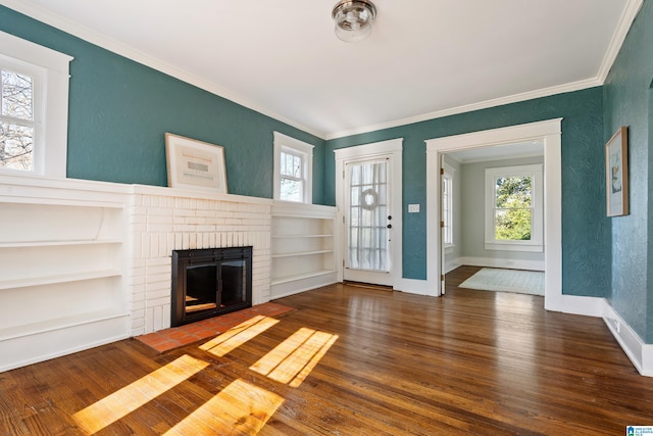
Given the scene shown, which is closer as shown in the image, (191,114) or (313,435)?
(313,435)

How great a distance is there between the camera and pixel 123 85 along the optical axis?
2922mm

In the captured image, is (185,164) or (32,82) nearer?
(32,82)

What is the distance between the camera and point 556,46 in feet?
9.25

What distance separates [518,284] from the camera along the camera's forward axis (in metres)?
5.33

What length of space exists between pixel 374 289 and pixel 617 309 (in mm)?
2826

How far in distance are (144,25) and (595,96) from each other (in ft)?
15.5

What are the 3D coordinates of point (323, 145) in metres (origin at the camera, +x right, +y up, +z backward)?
(-0.05, 1.35, -5.69)

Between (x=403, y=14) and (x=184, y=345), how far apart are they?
321 centimetres

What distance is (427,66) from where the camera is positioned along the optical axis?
3197mm

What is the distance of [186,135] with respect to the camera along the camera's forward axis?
3.44 meters

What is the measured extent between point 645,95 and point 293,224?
4.06m

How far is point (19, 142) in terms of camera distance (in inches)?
93.7

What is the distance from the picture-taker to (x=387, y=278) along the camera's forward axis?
16.3ft

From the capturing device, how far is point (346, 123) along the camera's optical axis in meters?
4.99

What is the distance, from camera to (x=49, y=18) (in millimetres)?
2465

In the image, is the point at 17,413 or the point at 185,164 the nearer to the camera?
the point at 17,413

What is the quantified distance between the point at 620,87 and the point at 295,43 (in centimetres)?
297

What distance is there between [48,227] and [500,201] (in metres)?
8.37

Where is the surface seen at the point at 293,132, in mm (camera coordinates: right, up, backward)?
(-546, 1410, -5004)

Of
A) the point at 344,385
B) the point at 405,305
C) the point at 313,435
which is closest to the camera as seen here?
the point at 313,435

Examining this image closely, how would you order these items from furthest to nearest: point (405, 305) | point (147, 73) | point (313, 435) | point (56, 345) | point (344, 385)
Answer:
1. point (405, 305)
2. point (147, 73)
3. point (56, 345)
4. point (344, 385)
5. point (313, 435)

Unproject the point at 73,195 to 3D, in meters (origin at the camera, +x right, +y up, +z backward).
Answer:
(-1.97, 0.18, -2.38)
